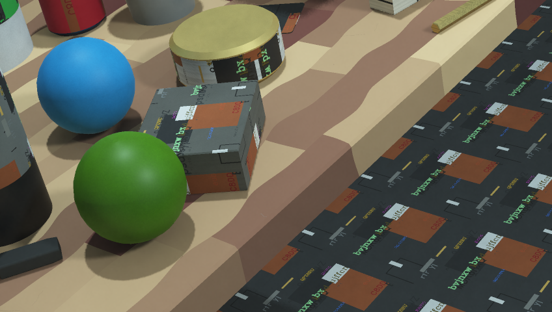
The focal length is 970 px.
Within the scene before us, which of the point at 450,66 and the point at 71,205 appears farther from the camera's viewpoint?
the point at 450,66

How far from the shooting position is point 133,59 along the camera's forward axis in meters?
0.790

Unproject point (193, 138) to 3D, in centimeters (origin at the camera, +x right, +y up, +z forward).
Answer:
(-5.2, 1.1, 61.1)

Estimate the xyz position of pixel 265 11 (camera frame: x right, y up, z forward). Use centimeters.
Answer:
(-0.8, 11.1, 73.9)

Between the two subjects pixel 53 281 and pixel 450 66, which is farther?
pixel 450 66

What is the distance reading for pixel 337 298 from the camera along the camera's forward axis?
173.9 cm

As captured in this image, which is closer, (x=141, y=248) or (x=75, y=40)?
(x=141, y=248)

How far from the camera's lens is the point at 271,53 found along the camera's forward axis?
0.714 m

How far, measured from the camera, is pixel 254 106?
0.646m

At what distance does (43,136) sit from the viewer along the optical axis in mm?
711

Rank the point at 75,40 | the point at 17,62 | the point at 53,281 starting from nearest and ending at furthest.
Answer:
the point at 53,281 < the point at 75,40 < the point at 17,62

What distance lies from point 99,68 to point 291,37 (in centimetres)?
17.8

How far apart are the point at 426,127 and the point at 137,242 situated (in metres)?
1.638

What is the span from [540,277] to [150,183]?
4.207 feet

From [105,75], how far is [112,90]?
0.011 metres

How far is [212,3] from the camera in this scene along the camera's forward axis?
33.66 inches

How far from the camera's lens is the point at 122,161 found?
54.4 cm

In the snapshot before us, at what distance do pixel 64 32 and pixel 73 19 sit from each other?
0.050ft

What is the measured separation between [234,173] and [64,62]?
15.2 cm

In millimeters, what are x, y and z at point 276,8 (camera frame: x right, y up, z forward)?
(1, 126, 821)

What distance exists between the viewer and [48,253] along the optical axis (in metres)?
0.575

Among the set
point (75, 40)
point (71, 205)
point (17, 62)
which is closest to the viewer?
point (71, 205)

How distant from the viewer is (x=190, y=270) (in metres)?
0.553
